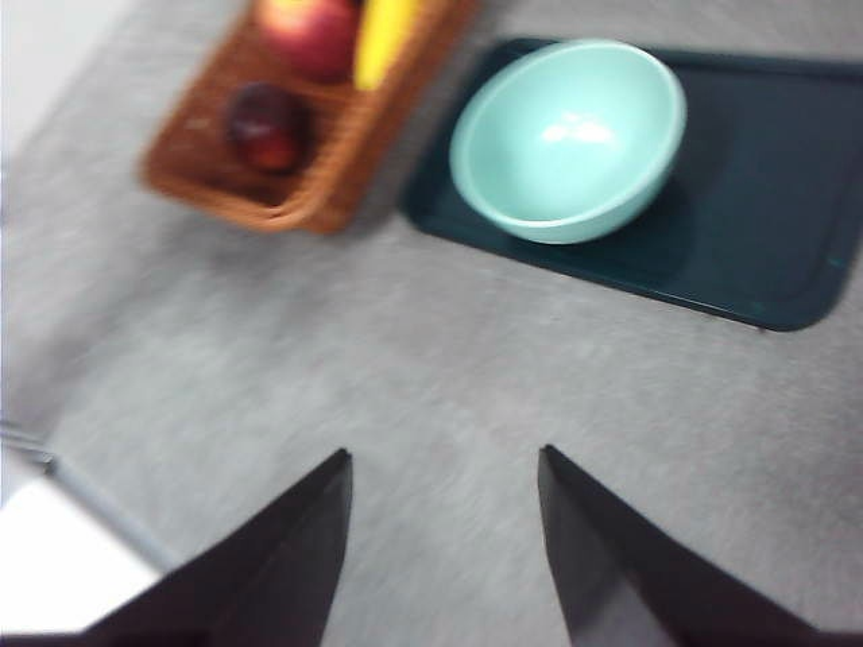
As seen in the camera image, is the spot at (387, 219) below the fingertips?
no
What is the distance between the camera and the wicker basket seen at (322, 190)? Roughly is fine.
38 centimeters
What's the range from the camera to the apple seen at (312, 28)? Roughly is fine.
45 centimeters
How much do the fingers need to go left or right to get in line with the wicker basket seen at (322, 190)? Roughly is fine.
left 8 centimeters
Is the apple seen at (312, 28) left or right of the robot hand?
left
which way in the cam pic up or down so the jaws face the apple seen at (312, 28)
up
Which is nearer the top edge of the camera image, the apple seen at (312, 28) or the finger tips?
the apple seen at (312, 28)
